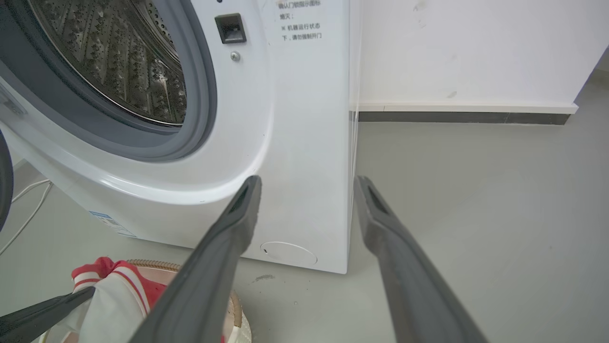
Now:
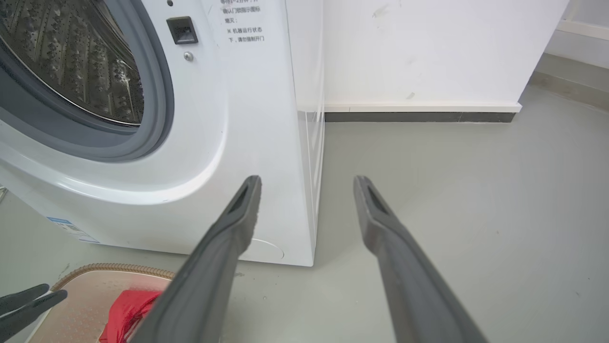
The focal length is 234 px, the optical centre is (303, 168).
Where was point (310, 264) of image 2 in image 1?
[343, 271]
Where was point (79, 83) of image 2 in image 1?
[120, 82]
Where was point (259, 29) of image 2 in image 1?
[316, 26]
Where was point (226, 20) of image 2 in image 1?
[281, 16]
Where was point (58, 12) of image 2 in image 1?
[101, 14]
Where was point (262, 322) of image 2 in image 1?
[293, 327]
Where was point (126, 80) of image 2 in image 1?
[164, 79]
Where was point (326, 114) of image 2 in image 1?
[360, 113]
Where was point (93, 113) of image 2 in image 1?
[135, 112]
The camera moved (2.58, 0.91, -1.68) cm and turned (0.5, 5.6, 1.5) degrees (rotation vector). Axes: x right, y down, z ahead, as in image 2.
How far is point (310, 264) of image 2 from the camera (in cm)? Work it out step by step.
In image 1: (343, 271)
Lens distortion: small
Without the rotation = (343, 271) rotated by (-0.5, -5.6, -1.5) degrees = (323, 271)
Parallax in x = 323 - 310 = 13 px
Pixels from centre = 323 - 303 = 20 px
Depth = (focal length * move right - pixels from centre * move ahead) / parallax = (234 * 2.58 - 20 * (-1.68)) / 13 = (603.72 - (-33.6)) / 13 = 637.32 / 13 = 49.0 cm
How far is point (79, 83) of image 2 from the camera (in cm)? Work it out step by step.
In image 1: (120, 82)
Lens distortion: too large to triangulate
Estimated depth: about 51.2 cm
